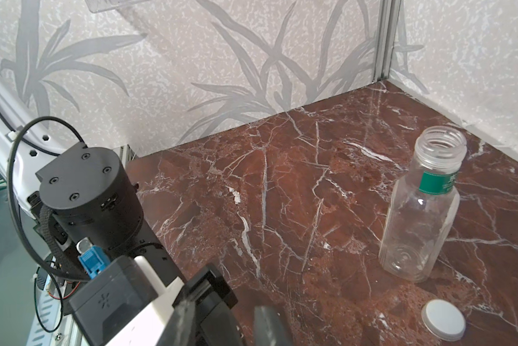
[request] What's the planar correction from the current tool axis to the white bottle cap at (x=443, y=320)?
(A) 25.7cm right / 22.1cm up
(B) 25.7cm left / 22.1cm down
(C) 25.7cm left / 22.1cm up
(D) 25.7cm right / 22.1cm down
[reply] D
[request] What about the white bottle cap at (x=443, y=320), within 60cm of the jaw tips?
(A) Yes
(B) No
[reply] A
